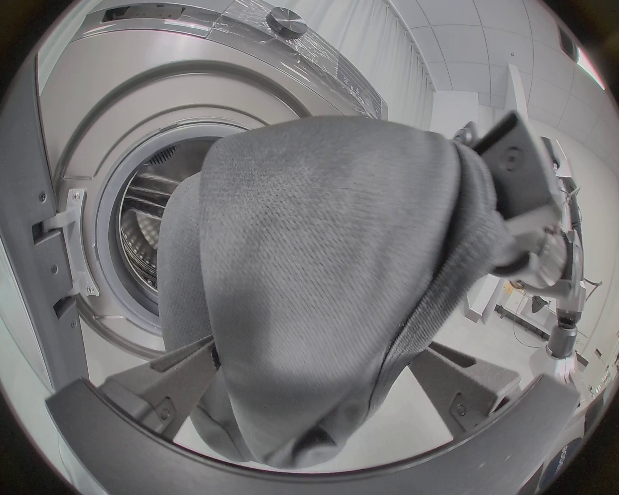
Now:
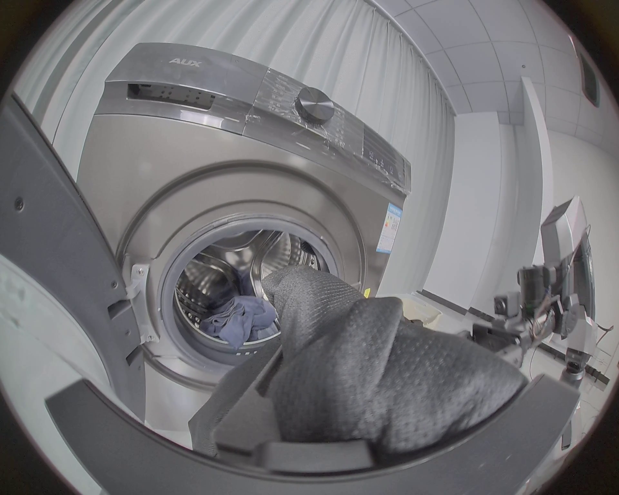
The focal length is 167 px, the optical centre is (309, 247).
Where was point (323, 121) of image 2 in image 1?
[294, 35]
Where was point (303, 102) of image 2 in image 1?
[275, 18]
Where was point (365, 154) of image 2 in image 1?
[339, 77]
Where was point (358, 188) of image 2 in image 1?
[331, 109]
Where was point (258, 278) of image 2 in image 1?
hidden
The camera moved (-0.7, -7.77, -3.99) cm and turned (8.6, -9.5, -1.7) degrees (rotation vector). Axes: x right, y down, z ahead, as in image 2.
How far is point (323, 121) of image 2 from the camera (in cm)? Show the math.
Match in image 1: (294, 35)
Lens distortion: too large to triangulate
Depth by eye ~ 19.8 cm
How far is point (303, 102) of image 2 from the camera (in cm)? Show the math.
Match in image 1: (275, 18)
Lens distortion: too large to triangulate
Depth by eye ~ 17.6 cm
